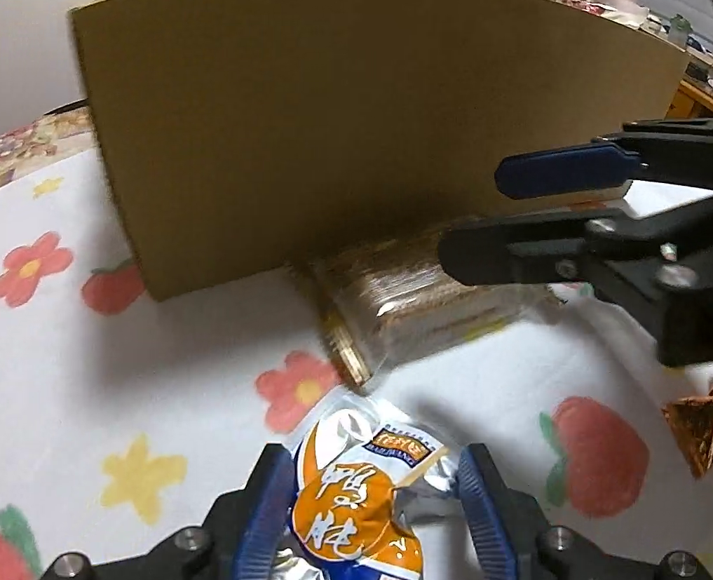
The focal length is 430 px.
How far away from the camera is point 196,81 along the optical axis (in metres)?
0.112

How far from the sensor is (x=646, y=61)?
0.168 metres

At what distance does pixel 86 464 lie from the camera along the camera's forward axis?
0.390 ft

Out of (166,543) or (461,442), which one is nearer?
(166,543)

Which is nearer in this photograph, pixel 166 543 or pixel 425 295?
pixel 166 543

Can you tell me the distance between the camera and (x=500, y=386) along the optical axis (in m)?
0.152

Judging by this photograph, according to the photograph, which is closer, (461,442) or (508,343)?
(461,442)

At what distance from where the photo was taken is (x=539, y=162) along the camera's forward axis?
6.17 inches

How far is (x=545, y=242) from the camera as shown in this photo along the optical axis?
101mm

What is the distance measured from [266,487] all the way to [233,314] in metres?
0.089

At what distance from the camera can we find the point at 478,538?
87 millimetres

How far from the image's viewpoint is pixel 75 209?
0.219 metres

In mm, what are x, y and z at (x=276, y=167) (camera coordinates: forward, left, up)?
(149, 29, 44)

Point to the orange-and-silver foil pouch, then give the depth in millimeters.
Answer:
(357, 539), 99 millimeters

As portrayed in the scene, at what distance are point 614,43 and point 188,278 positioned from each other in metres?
0.221

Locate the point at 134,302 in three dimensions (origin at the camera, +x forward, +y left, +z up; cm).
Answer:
(17.0, 9.7, -0.3)

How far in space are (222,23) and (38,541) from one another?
172mm

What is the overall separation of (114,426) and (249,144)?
108 millimetres
